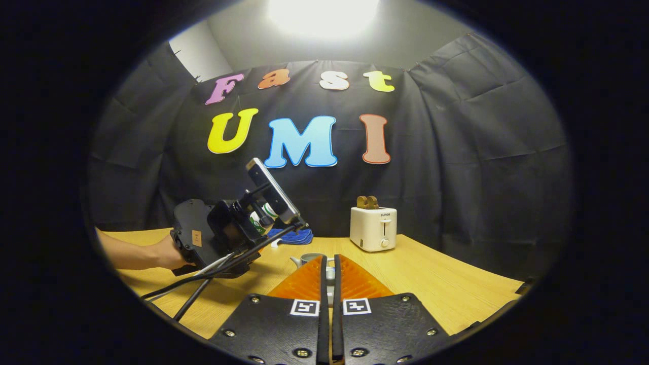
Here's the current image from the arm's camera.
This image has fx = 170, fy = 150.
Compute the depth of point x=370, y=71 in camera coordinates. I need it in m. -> about 0.873 m
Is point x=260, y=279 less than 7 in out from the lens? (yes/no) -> no
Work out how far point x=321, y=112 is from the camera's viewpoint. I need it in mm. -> about 802 mm
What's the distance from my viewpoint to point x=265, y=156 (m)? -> about 0.761 m
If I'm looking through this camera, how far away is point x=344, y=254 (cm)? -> about 49.1 cm
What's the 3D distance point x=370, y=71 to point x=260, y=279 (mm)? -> about 1440 mm
